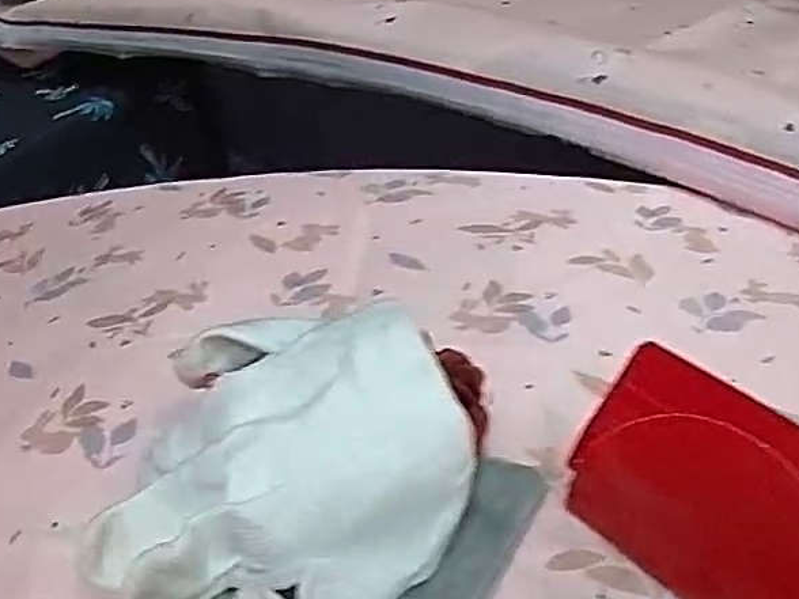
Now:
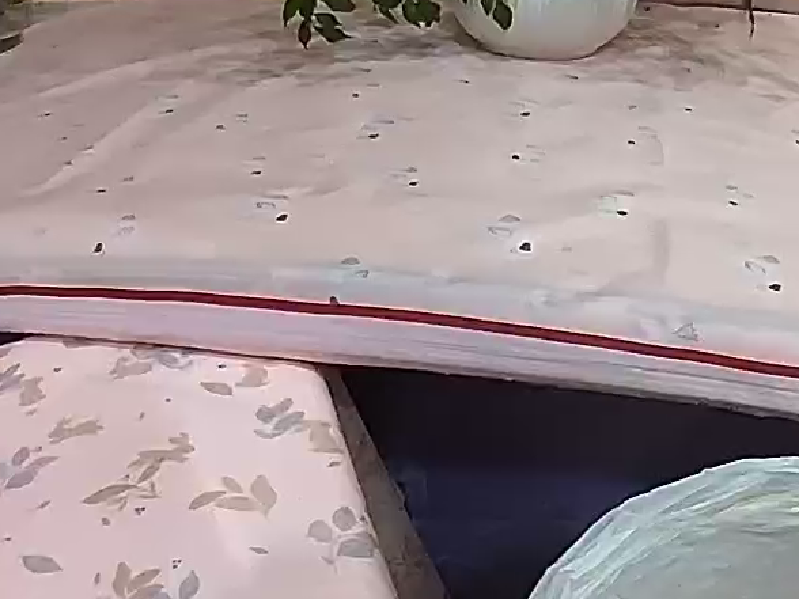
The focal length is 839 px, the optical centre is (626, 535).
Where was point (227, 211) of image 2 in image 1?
out of view
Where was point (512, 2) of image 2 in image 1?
out of view
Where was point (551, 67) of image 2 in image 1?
out of view
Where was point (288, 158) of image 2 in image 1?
out of view
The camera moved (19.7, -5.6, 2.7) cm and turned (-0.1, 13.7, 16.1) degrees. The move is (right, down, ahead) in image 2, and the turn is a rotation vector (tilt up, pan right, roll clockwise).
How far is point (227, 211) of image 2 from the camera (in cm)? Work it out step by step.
Match in image 1: out of view, so can't triangulate
Depth ~ 37.1 cm
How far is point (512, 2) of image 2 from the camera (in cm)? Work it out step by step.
Match in image 1: out of view, so can't triangulate
Depth ~ 56.3 cm
